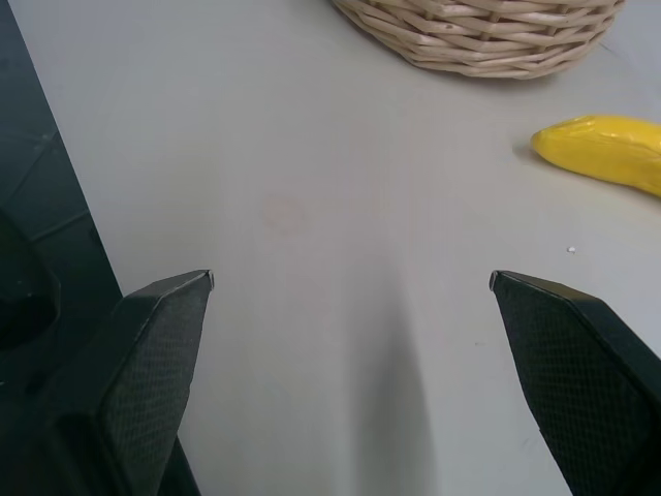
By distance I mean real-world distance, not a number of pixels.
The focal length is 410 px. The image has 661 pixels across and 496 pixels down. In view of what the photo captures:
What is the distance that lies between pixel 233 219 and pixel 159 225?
0.03 metres

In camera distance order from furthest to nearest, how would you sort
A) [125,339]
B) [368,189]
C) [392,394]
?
[368,189]
[392,394]
[125,339]

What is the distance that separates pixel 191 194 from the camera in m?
0.16

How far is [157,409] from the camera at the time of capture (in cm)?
6.8

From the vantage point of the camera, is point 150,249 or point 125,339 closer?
point 125,339

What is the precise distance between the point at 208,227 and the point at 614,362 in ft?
0.43

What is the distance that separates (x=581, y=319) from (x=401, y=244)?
99 mm

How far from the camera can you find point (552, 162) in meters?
0.21

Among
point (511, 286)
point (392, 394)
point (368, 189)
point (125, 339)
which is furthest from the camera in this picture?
point (368, 189)

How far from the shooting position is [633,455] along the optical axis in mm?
57

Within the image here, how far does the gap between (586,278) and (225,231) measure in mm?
151

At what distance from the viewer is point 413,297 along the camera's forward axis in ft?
0.49

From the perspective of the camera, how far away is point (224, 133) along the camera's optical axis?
18.4 cm

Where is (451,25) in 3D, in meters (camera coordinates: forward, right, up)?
(0.202, 0.063, 0.110)

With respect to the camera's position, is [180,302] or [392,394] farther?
[392,394]

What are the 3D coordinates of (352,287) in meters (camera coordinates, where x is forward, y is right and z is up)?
(0.149, 0.010, -0.015)

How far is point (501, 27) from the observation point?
0.20 metres

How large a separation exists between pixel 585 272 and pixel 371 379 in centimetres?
11.1

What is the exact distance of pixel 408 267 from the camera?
6.25 inches

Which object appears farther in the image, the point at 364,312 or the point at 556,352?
the point at 364,312

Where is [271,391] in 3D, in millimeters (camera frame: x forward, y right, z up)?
(122, -16, -44)

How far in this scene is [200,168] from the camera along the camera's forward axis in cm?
16.9

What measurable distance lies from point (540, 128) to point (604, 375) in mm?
196
